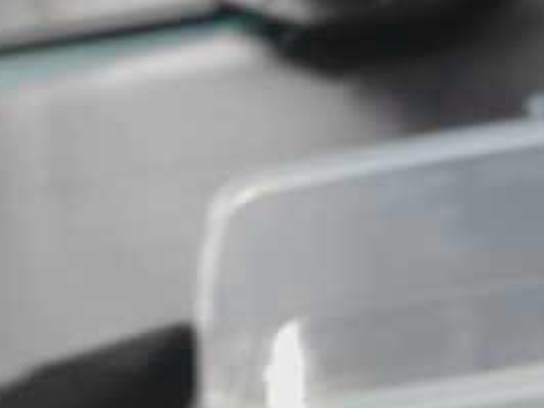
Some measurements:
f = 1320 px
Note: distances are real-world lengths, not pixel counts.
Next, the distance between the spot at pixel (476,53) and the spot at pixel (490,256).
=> Around 18.2 cm.
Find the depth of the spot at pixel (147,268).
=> Around 61.0 cm.
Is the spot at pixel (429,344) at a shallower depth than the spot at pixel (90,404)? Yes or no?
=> No.
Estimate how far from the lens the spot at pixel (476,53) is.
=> Around 68.7 cm.
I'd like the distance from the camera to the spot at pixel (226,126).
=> Around 68.1 cm.
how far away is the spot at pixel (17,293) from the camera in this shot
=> Around 61.5 cm.
